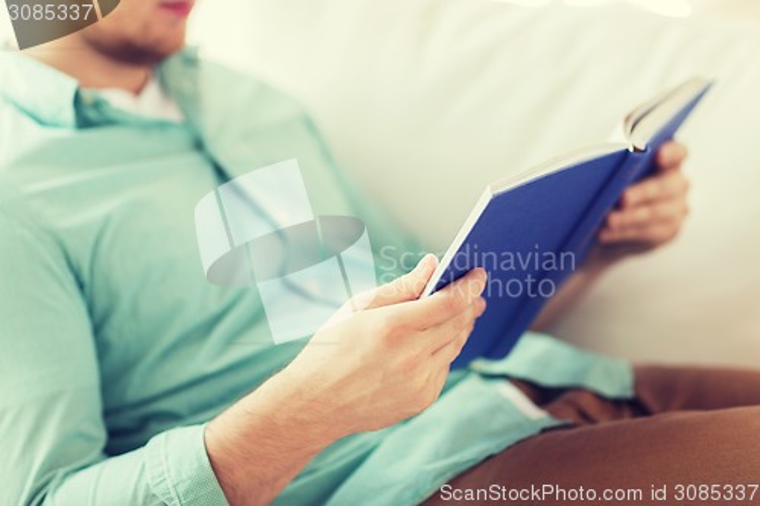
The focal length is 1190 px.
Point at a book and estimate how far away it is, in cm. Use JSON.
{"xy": [554, 221], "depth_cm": 87.9}
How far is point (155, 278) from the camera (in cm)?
91.7
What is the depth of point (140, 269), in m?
0.912
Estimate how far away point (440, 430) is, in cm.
93.7
